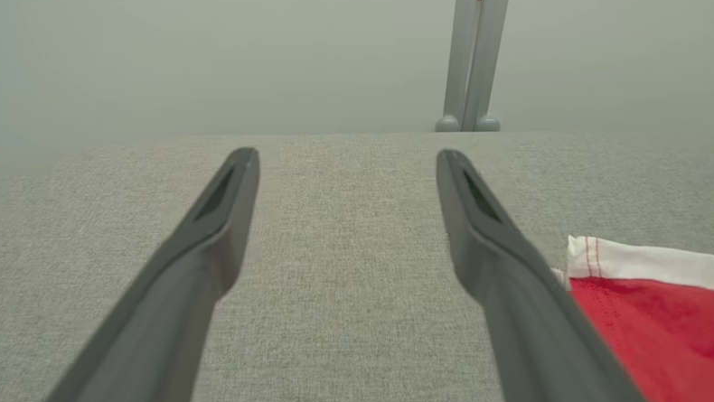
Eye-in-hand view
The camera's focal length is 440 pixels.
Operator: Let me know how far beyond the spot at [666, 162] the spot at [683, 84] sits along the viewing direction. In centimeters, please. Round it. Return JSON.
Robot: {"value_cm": 33}
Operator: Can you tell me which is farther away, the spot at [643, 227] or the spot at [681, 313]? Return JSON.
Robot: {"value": "spot at [643, 227]"}
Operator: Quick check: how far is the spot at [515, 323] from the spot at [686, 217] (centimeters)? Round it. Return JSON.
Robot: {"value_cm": 33}
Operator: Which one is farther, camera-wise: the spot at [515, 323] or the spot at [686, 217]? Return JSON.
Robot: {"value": "spot at [686, 217]"}
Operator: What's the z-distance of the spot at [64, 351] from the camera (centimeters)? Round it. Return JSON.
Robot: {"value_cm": 24}
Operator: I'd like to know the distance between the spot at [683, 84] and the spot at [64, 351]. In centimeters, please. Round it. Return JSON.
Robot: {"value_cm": 89}
